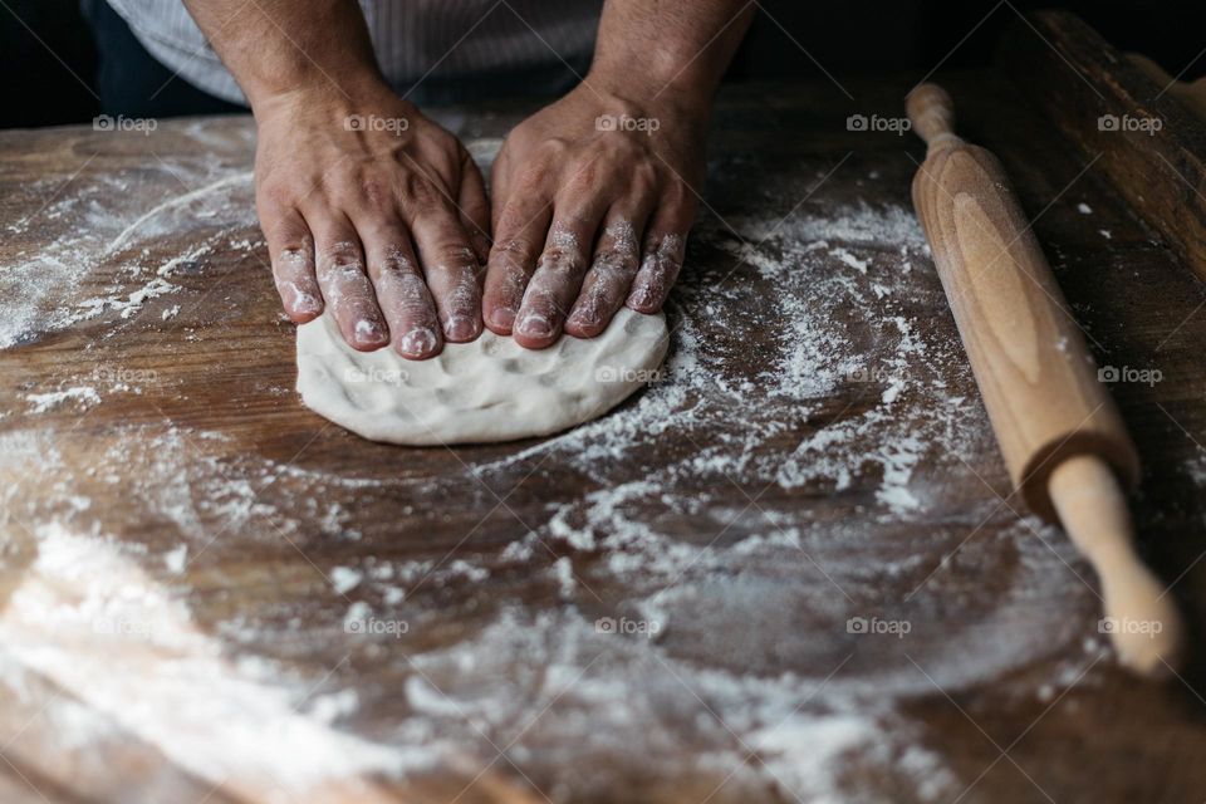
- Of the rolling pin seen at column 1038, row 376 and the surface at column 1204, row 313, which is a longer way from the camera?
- The more distant is the surface at column 1204, row 313.
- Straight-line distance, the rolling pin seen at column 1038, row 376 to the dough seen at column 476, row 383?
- I'd say 257 mm.
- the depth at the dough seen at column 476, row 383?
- 664 mm from the camera.
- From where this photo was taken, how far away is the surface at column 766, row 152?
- It's 862 mm away.
